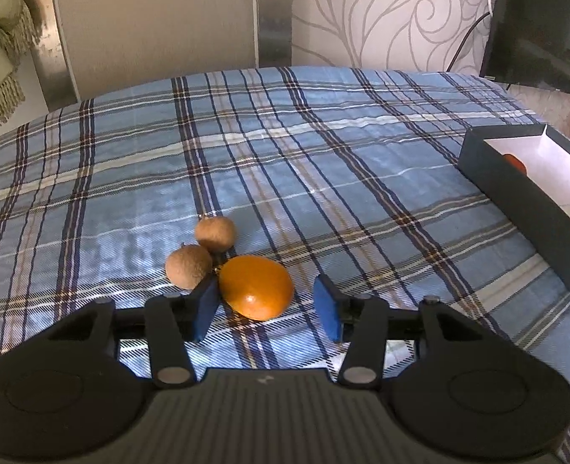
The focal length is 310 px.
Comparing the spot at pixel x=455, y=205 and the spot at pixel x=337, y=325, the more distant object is the spot at pixel x=455, y=205.
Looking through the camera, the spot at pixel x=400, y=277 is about 7.1 inches away.
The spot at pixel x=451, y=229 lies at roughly 8.1 inches from the camera.
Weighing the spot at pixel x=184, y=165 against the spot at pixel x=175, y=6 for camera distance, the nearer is the spot at pixel x=184, y=165.
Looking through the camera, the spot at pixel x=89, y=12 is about 11.3 inches away.
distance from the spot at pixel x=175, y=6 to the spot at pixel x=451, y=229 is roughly 16.8 inches
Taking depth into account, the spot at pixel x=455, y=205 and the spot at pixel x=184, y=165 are 8.8 inches apart.
